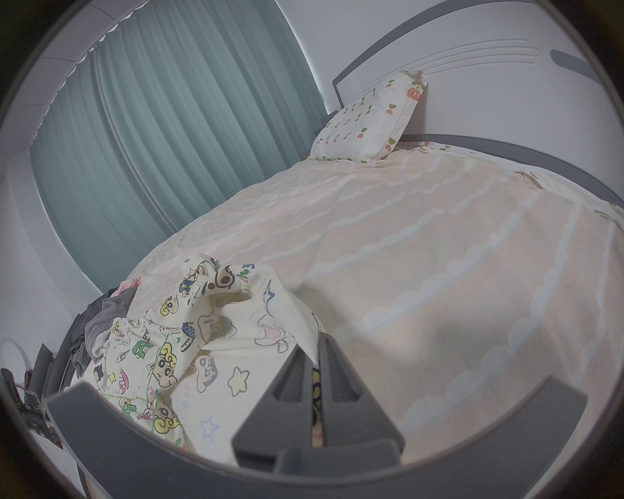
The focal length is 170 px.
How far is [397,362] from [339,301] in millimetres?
72

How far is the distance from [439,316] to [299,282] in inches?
5.55

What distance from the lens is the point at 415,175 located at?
0.294 m

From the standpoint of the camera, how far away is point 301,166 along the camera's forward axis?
0.873m

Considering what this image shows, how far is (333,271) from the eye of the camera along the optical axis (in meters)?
0.181

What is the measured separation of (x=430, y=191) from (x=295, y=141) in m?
1.387

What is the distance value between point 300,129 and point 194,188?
1031mm

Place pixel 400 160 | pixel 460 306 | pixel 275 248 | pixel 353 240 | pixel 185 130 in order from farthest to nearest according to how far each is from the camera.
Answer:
pixel 185 130, pixel 400 160, pixel 275 248, pixel 353 240, pixel 460 306

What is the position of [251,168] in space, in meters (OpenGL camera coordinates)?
(-0.512, 0.677, -1.268)

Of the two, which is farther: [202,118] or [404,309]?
[202,118]

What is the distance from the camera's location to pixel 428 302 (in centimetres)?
11.5

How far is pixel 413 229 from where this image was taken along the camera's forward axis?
0.183 meters

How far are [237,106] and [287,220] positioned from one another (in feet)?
4.364

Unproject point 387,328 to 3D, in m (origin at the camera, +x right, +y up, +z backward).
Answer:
(0.057, -0.061, -0.115)

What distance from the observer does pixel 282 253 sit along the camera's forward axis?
0.254m

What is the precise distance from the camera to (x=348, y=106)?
0.733 m

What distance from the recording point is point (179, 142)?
3.164ft

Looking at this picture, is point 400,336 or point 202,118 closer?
point 400,336

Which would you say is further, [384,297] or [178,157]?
[178,157]

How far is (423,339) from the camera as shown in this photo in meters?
0.097

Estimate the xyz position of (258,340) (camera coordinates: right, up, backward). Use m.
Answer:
(-0.043, -0.072, -0.120)

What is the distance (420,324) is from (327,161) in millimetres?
744

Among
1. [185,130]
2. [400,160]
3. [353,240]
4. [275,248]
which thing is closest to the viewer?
[353,240]
